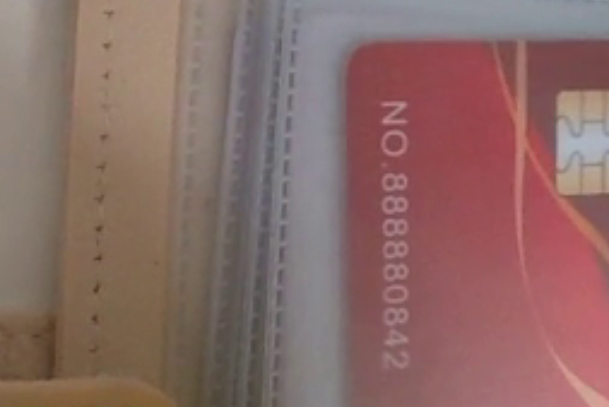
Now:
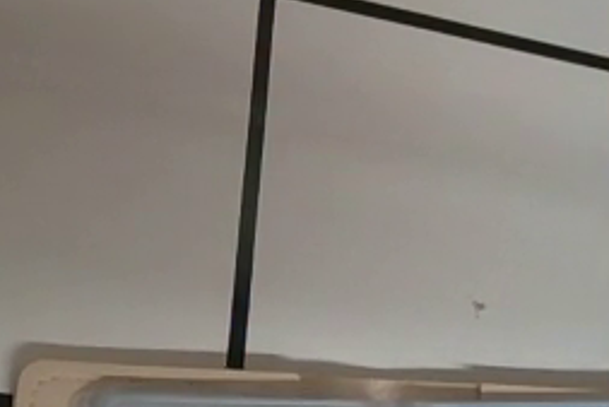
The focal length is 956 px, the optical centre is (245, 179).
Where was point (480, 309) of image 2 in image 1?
out of view
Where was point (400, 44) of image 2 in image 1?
out of view
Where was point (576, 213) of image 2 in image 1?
out of view
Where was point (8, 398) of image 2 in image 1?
out of view
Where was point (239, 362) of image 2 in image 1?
out of view
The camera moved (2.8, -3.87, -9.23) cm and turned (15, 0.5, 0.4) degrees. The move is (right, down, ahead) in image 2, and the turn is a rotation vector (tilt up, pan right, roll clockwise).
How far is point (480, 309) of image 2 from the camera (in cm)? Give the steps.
Match in image 1: out of view, so can't triangulate
Estimated depth ≈ 22.3 cm
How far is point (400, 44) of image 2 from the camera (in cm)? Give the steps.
Match in image 1: out of view, so can't triangulate
Estimated depth ≈ 23.1 cm
